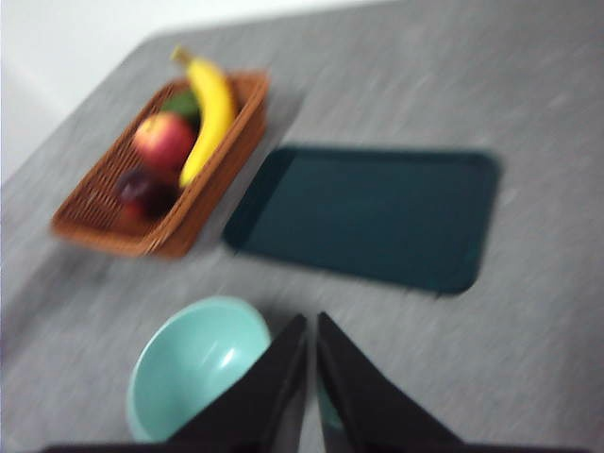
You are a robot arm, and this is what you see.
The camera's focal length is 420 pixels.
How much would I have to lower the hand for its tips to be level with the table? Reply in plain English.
I'd estimate 216 millimetres.
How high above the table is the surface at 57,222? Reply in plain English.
It's 61 millimetres up.
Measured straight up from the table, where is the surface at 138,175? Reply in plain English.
It's 63 millimetres up.
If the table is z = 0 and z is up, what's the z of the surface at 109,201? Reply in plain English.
It's 25 millimetres up.
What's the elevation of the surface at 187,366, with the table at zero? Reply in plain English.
Its height is 24 millimetres.
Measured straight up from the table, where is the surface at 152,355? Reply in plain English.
Its height is 54 millimetres.
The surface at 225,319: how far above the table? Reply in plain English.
It's 40 millimetres up.
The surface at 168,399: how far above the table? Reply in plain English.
Its height is 30 millimetres.
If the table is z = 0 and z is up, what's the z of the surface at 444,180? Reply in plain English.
Its height is 0 millimetres.
